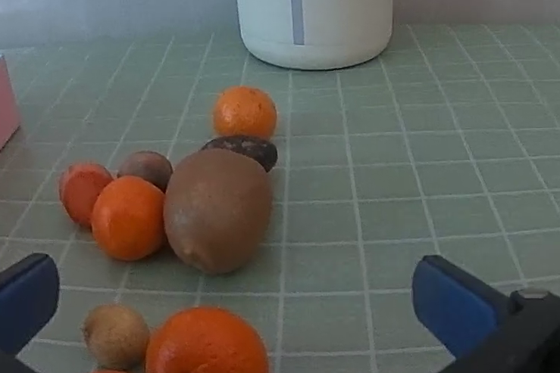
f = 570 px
Query: For a two-finger grasp, how wide is the brown kiwi near (220, 194), in mm? Roughly is fine.
Result: About 45 mm.
Query: For the small tan fruit near (115, 331) and the brown kiwi near (220, 194), which is farther from the camera?
Result: The brown kiwi.
